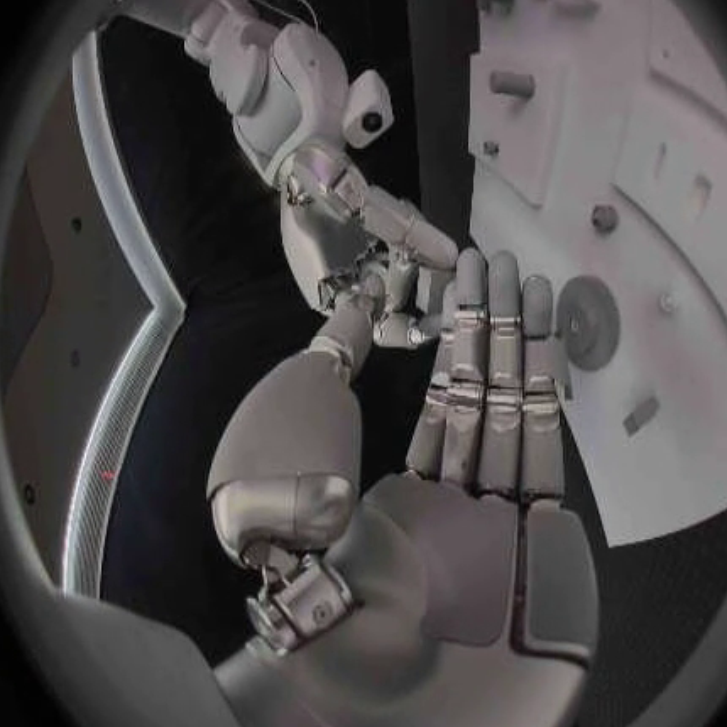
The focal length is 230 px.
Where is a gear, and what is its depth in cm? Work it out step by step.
Location: (589, 320)
Edges: (588, 276), (588, 371)
Span in the image = 371 - 276 = 95 px
Real span ≈ 5.9 cm
Distance from the camera = focal length · real span / span in the image = 230 · 5.9 / 95 = 14.3 cm
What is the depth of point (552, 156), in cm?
13.7
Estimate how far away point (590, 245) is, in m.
0.128
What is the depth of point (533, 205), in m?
0.175
